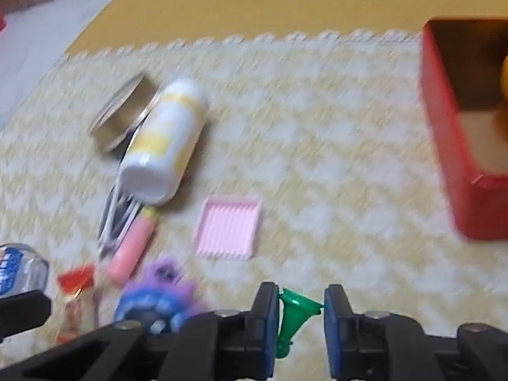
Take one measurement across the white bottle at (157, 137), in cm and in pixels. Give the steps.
Real span ≈ 4.4 cm
Opposite edges: (137, 129), (192, 152)
Apparent span = √((192 − 137)² + (152 − 129)²) = 60 px
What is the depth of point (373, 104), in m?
0.385
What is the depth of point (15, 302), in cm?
16.5
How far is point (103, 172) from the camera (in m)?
0.372
